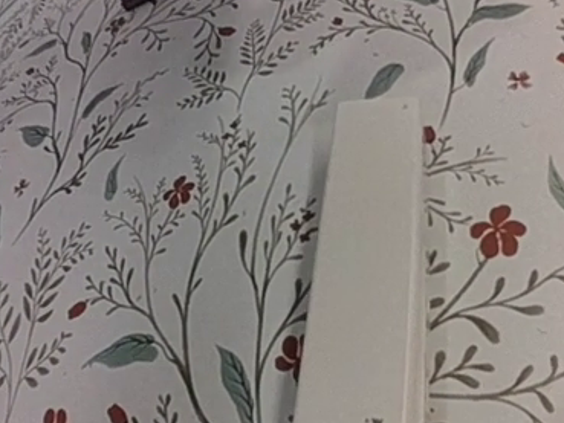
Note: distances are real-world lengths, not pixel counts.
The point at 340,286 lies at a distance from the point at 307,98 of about 106 millimetres.
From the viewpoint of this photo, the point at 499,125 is 176 millimetres away.
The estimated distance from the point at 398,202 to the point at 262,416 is 75 millimetres.
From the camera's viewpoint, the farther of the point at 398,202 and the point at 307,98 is the point at 307,98.
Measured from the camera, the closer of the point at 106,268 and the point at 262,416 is the point at 262,416.
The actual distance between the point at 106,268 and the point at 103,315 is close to 21 millimetres.
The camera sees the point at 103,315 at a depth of 187 millimetres.
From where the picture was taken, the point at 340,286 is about 132 millimetres away.
